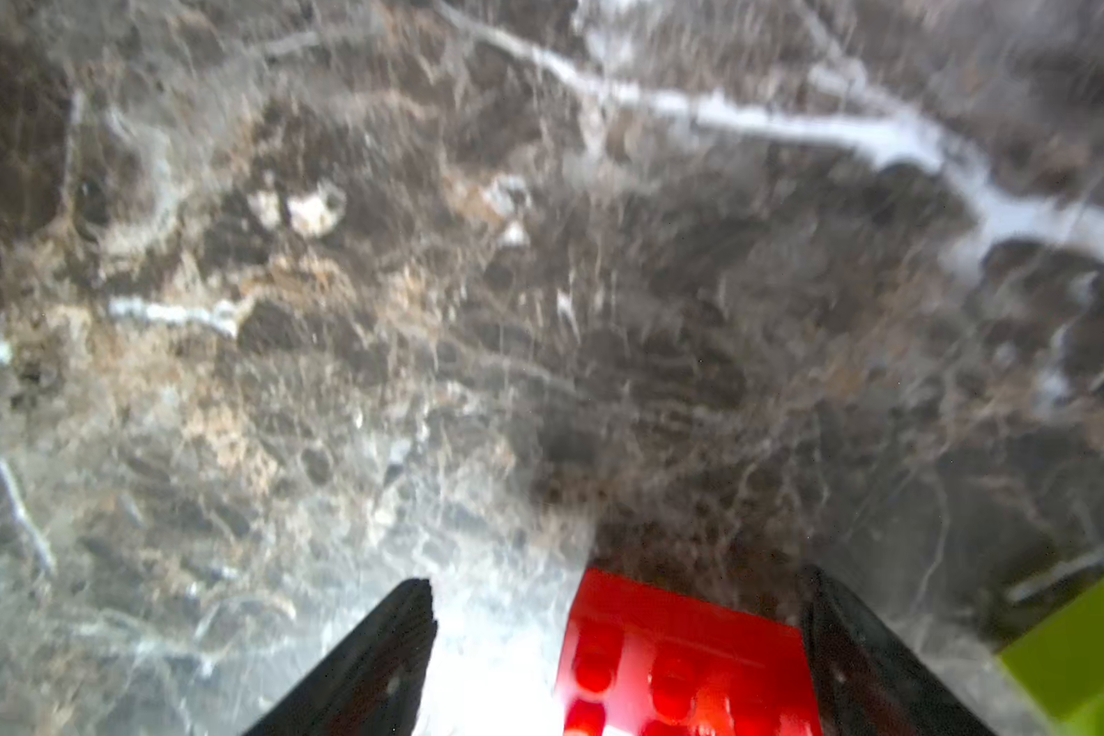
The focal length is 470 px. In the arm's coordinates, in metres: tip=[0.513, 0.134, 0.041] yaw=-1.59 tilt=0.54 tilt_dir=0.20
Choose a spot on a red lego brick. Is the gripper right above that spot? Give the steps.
Red lego brick: at (673, 664)
Going straight down, the gripper lands at: (625, 564)
Gap right in the image ≈ 0.011 m
Gap up in the image ≈ -0.012 m
Image right, in the arm's axes = (cos(yaw), sin(yaw)) = (cos(-1.59), sin(-1.59)) = (-0.019, -1.000)
Image up, in the arm's axes = (-sin(yaw), cos(yaw)) = (1.000, -0.019)
Move = gap right × image right + gap up × image up = 0.011 × (-0.019, -1.000) + (-0.012) × (1.000, -0.019) = (-0.012, -0.011) m
Target = tip + move = (0.513, 0.134) + (-0.012, -0.011) = (0.501, 0.123) m
Length of the move = √((-0.012)² + (-0.011)²) = 0.016 m
Lined up (within 0.02 m)? 0.016 < 0.02, so yes
